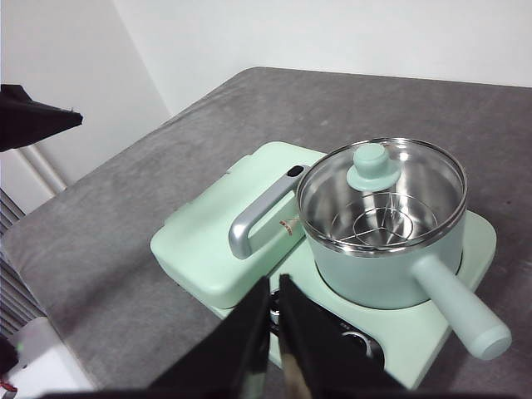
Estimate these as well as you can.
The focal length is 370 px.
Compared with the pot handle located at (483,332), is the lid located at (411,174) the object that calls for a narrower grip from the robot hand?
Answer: no
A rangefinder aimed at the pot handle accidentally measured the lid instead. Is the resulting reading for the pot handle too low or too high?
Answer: too high
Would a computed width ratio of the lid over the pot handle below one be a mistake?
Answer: yes
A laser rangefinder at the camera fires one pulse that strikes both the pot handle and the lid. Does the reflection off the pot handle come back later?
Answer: no
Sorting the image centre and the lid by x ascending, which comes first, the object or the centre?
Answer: the centre
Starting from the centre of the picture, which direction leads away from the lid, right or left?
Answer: left
